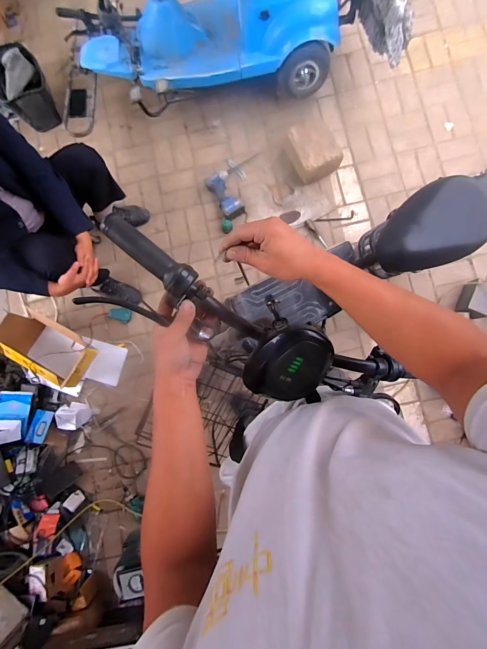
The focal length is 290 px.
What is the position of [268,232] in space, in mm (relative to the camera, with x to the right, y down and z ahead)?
(30, -110, 351)

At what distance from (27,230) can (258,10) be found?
4.002ft

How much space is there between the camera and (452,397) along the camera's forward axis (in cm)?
33.8

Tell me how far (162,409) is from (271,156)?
1401 millimetres

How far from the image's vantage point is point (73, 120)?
4.389 ft

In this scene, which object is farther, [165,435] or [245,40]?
[245,40]

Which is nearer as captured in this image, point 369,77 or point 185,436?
point 185,436

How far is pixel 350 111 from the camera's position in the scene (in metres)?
1.38

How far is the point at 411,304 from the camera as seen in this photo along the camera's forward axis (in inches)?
13.18

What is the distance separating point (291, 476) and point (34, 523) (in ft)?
5.34

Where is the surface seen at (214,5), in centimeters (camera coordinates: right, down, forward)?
(-12.7, -138.9, 127.5)

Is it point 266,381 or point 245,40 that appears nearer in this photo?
point 266,381

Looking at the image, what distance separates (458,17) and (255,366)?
6.815ft

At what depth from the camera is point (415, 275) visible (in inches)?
53.81

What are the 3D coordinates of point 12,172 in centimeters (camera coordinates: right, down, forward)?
(-79.5, -52.2, 100.6)

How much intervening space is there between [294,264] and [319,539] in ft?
0.91

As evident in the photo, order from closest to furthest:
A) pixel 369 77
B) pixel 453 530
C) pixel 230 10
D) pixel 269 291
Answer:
pixel 453 530 < pixel 269 291 < pixel 230 10 < pixel 369 77

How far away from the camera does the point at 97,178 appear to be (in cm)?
115.9

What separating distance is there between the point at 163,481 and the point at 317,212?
1.35 metres

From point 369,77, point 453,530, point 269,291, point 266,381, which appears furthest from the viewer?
point 369,77

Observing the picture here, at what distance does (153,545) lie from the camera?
1.117 feet

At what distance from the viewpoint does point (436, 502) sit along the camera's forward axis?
0.21m

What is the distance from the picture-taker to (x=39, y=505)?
1.36 m
